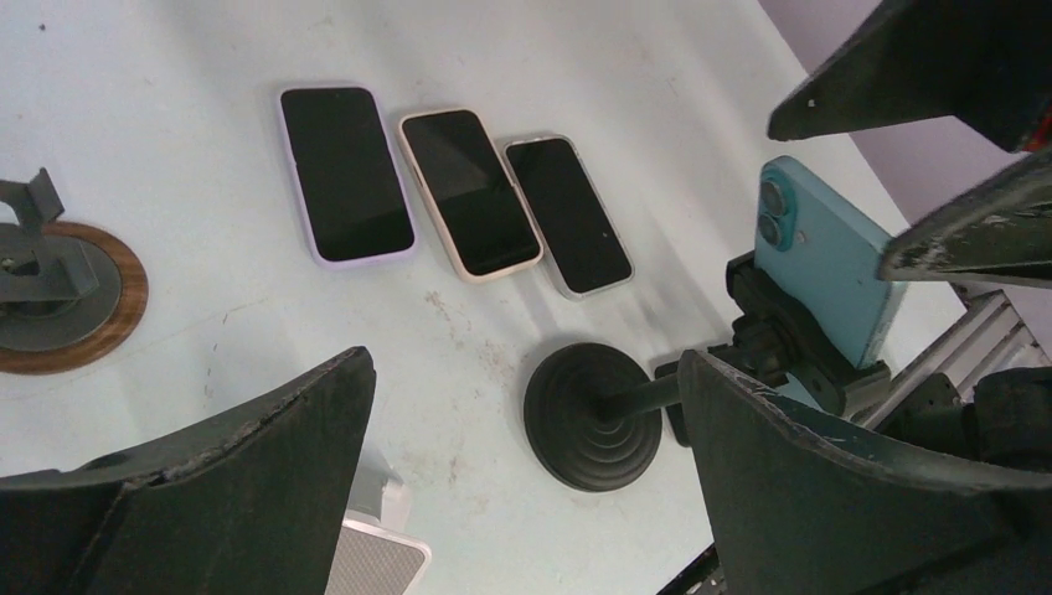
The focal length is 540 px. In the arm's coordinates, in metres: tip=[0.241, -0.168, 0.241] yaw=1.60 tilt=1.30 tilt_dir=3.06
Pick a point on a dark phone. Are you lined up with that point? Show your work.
Dark phone: pixel (589, 257)
Where the gripper would land if lowered vertically: (400, 453)
Error right in the picture ~ 0.143 m
Error up in the picture ~ 0.164 m
Picture right, in the arm's axes = (cos(yaw), sin(yaw)) = (cos(1.60), sin(1.60)) = (-0.029, 1.000)
Picture up, in the arm's axes = (-sin(yaw), cos(yaw)) = (-1.000, -0.029)
Move = error right * picture right + error up * picture up = 0.143 * (-0.029, 1.000) + 0.164 * (-1.000, -0.029) = (-0.168, 0.138) m
Goal = tip + move = (0.241, -0.168) + (-0.168, 0.138) = (0.073, -0.030) m
Distance to move = sqrt((-0.168)**2 + 0.138**2) = 0.217 m
Lined up (within 0.02 m)? 0.217 >= 0.02, so no
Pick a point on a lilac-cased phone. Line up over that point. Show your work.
Lilac-cased phone: pixel (334, 265)
Where the gripper would land if lowered vertically: (400, 453)
Error right in the picture ~ -0.057 m
Error up in the picture ~ 0.123 m
Picture right, in the arm's axes = (cos(yaw), sin(yaw)) = (cos(1.60), sin(1.60)) = (-0.029, 1.000)
Picture up, in the arm's axes = (-sin(yaw), cos(yaw)) = (-1.000, -0.029)
Move = error right * picture right + error up * picture up = -0.057 * (-0.029, 1.000) + 0.123 * (-1.000, -0.029) = (-0.121, -0.061) m
Goal = tip + move = (0.241, -0.168) + (-0.121, -0.061) = (0.120, -0.229) m
Distance to move = sqrt((-0.121)**2 + (-0.061)**2) = 0.136 m
Lined up already (within 0.02 m)? 0.136 >= 0.02, so no
